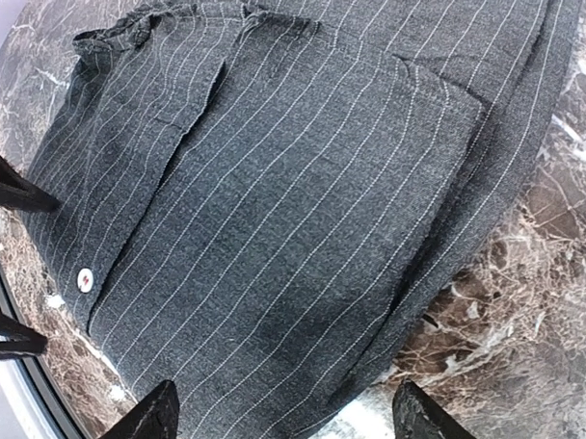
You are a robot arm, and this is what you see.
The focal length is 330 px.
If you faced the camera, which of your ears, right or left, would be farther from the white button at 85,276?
left
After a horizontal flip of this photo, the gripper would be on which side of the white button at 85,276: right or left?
left
